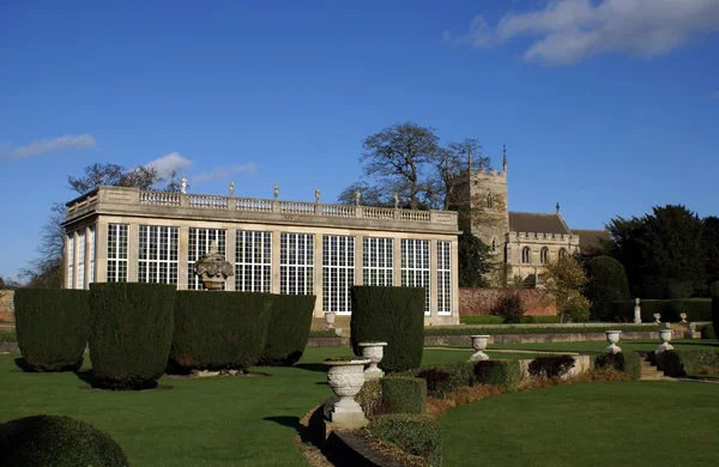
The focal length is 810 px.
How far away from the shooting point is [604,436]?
13.2 m

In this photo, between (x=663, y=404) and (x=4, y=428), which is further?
(x=663, y=404)

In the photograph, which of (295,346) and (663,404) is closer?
(663,404)

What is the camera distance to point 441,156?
2414 inches

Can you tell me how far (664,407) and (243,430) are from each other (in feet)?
31.1

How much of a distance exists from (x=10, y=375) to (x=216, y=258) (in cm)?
745

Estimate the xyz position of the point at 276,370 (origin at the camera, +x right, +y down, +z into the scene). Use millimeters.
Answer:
(-2267, 3734, 22000)

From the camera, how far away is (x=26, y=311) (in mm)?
21016

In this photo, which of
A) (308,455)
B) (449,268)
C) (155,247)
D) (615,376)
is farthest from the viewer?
(449,268)

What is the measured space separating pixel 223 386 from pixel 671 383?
12.5 metres

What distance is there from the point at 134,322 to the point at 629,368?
1406 cm

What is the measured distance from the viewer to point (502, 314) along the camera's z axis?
5625 centimetres

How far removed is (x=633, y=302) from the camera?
60.3 metres

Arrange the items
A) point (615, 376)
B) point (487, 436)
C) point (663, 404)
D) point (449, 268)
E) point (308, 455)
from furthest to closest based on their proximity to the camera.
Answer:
1. point (449, 268)
2. point (615, 376)
3. point (663, 404)
4. point (487, 436)
5. point (308, 455)

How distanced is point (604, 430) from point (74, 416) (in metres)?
8.77

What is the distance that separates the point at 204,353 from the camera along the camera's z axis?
19.3 metres

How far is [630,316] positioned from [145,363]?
50.2 metres

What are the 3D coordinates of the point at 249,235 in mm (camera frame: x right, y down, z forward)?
(-5921, 97, 43656)

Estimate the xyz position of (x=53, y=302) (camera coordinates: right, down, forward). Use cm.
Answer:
(-800, 180, 2112)

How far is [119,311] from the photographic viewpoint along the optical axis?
1669cm

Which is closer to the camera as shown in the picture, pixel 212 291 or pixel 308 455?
pixel 308 455

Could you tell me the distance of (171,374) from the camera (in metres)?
20.4

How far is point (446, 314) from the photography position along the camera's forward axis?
161 feet
